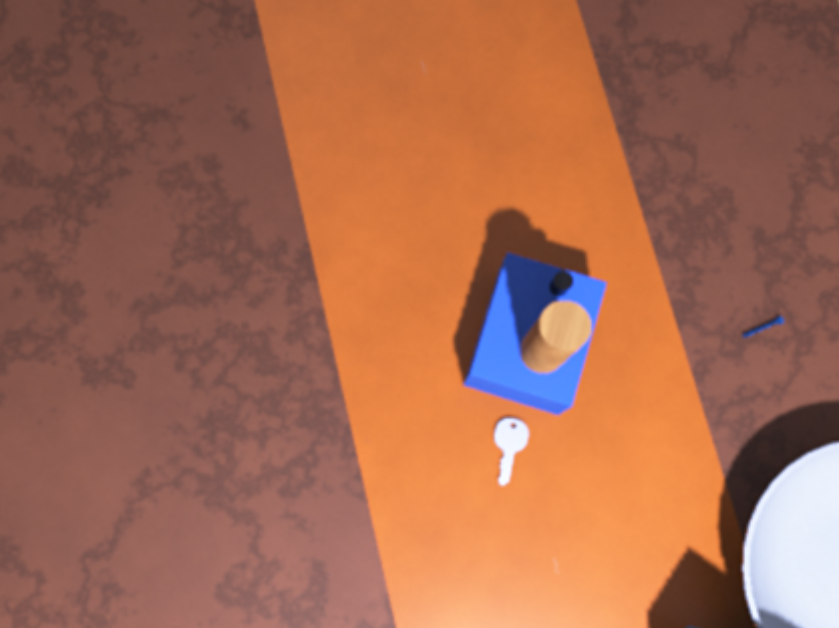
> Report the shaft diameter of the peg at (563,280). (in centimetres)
1.2 centimetres
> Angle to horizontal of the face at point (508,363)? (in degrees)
0 degrees
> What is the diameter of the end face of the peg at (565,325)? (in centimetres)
2.7 centimetres
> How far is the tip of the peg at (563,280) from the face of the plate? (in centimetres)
1.4 centimetres
